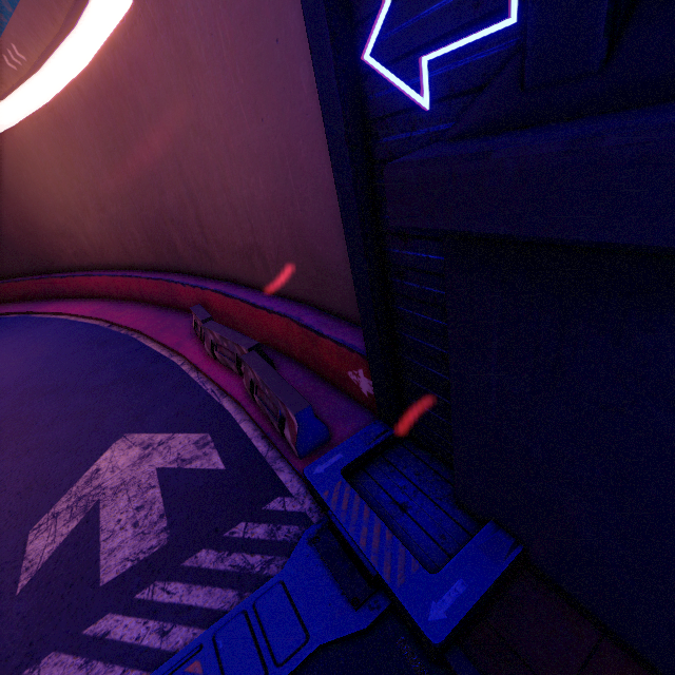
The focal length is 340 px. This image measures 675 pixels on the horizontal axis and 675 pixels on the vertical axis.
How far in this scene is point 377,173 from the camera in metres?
3.46

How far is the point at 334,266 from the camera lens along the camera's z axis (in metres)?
5.98

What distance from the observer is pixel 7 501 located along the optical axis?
20.1ft

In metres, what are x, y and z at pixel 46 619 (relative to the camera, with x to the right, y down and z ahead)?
(-3.62, 3.51, 4.20)

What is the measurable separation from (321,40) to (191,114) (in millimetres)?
5873

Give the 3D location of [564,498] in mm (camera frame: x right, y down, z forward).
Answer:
(1843, 1304, 2736)

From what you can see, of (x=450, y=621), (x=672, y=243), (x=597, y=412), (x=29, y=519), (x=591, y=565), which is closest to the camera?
(x=672, y=243)

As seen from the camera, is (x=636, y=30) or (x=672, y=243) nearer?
(x=672, y=243)

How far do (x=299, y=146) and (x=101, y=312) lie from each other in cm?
1382

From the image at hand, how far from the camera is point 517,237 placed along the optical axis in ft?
6.13

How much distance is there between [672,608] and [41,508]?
27.1 feet

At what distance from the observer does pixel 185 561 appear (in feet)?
14.7

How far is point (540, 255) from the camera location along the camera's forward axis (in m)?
2.07

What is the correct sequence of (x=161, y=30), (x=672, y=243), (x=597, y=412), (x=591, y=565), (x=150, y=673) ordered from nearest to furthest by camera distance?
(x=672, y=243) < (x=597, y=412) < (x=591, y=565) < (x=150, y=673) < (x=161, y=30)

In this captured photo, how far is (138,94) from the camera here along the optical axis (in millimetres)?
8688

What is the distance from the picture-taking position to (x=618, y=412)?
2088 millimetres

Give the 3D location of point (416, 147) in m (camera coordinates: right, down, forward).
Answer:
(0.68, -1.65, 2.93)

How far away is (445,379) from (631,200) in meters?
2.75

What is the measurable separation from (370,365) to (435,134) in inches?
118

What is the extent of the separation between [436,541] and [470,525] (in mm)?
459

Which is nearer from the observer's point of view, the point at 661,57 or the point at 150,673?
the point at 661,57

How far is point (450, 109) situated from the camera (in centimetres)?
253
